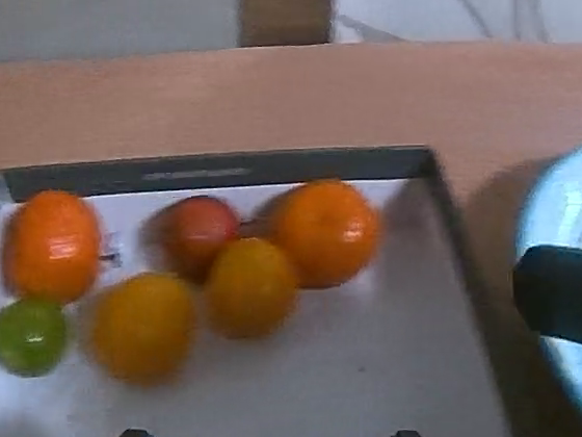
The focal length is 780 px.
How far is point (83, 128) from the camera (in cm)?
37.3
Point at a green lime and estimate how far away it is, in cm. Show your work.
Location: (28, 331)
Opposite edges: (27, 298), (27, 376)
Apparent size = 376 - 298 = 78 px
True size ≈ 2.7 cm
Distance = focal length × true size / apparent size = 780 × 2.7 / 78 = 27.0 cm
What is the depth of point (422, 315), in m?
0.283
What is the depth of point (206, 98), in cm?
39.2
